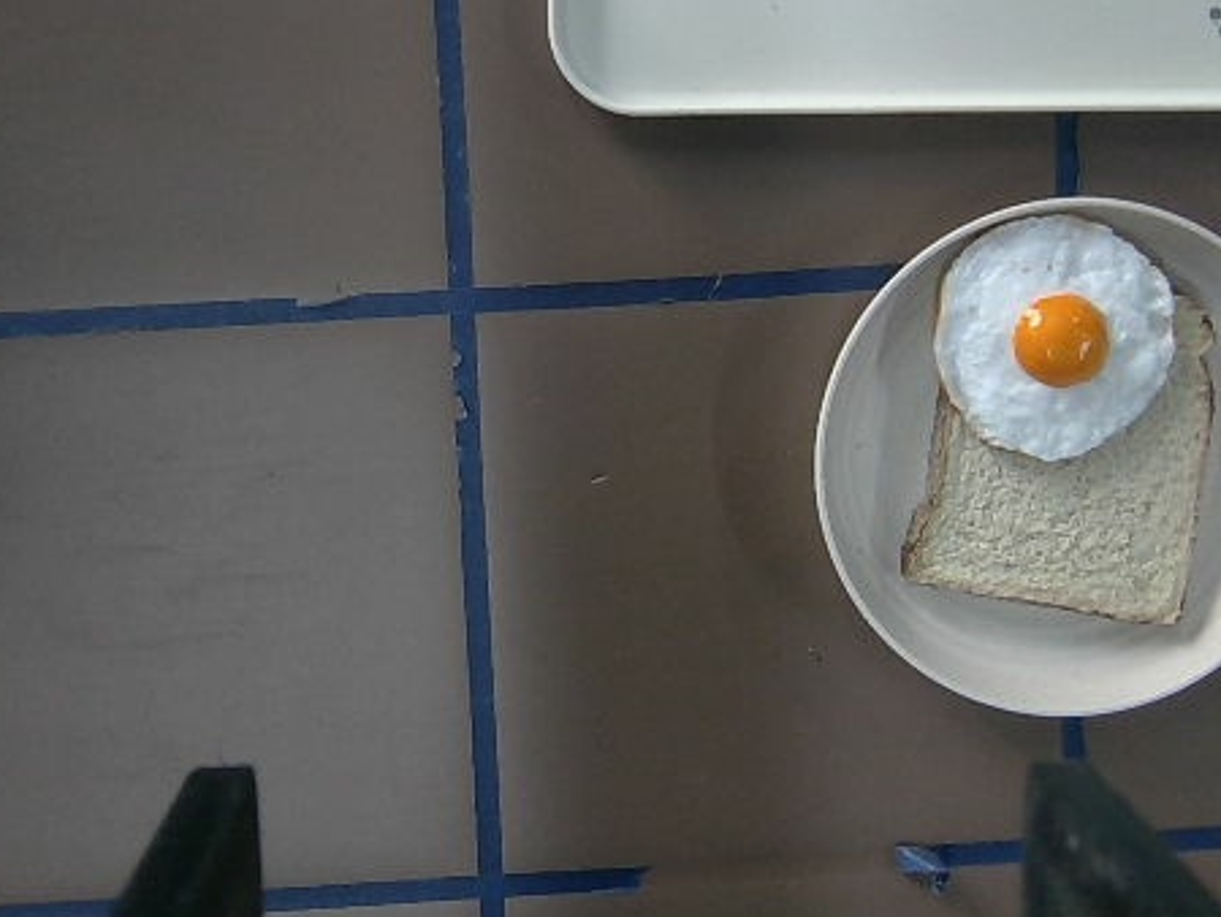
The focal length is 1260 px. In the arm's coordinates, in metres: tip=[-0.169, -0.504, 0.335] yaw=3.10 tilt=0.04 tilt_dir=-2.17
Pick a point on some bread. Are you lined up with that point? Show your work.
Bread: pixel (1089, 533)
Where the gripper would land: (549, 428)
Error right in the image ≈ 0.209 m
Error up in the image ≈ -0.040 m
Image right, in the arm's axes = (cos(yaw), sin(yaw)) = (cos(3.10), sin(3.10)) = (-0.999, 0.042)
Image up, in the arm's axes = (-sin(yaw), cos(yaw)) = (-0.042, -0.999)
Move = error right × image right + error up × image up = 0.209 × (-0.999, 0.042) + (-0.040) × (-0.042, -0.999) = (-0.207, 0.049) m
Target = tip + move = (-0.169, -0.504) + (-0.207, 0.049) = (-0.376, -0.455) m
Length of the move = √((-0.207)² + 0.049²) = 0.213 m
Lined up (within 0.02 m)? 0.213 ≥ 0.02, so no
